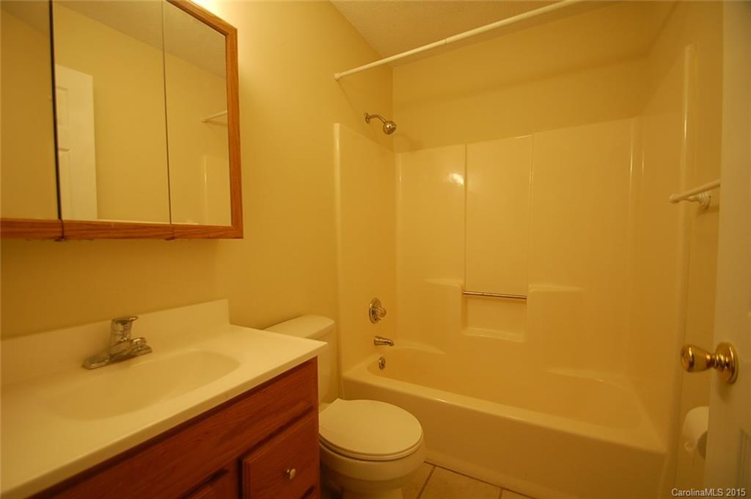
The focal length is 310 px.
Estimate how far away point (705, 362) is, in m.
0.50
